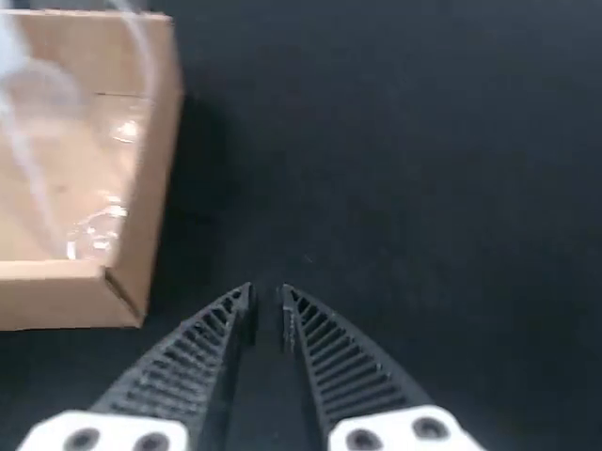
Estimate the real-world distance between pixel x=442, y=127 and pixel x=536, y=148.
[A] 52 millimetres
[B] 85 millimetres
A
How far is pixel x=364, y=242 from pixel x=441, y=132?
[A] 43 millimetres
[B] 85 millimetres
B
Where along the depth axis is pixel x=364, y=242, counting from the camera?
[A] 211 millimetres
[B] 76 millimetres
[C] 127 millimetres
A
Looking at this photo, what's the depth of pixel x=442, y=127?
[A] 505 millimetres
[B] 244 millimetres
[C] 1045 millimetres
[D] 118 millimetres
B
